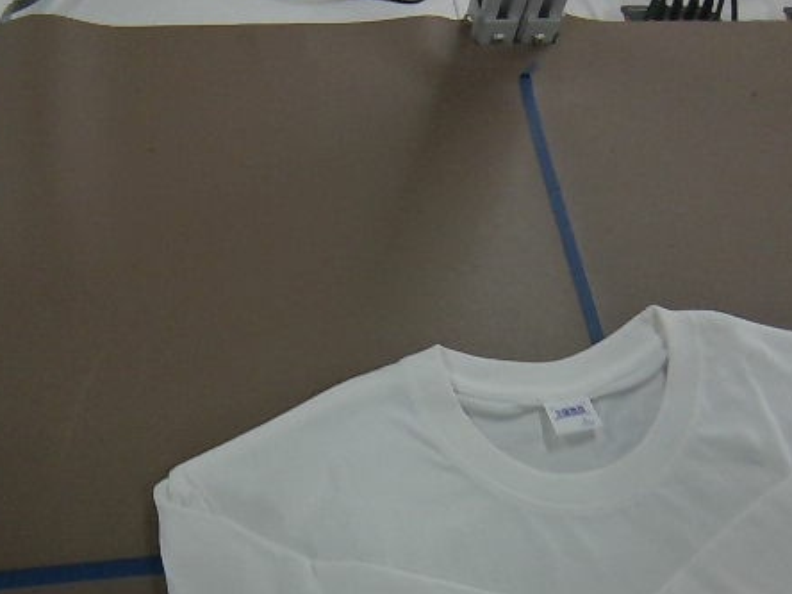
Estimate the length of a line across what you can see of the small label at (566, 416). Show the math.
Real size ≈ 2.9 cm
Edge pixels: (550, 420), (594, 411)
Apparent size = √((594 - 550)² + (420 - 411)²) = 45 px
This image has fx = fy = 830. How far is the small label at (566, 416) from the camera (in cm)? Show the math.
Distance = focal length · real size / apparent size = 830 · 2.9 / 45 = 53.5 cm
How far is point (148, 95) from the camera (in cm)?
58.9
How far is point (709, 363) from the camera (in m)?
0.539
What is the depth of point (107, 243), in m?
0.536
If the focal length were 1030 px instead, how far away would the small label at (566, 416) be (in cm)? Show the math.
Distance = focal length · real size / apparent size = 1030 · 2.9 / 45 = 66.4 cm
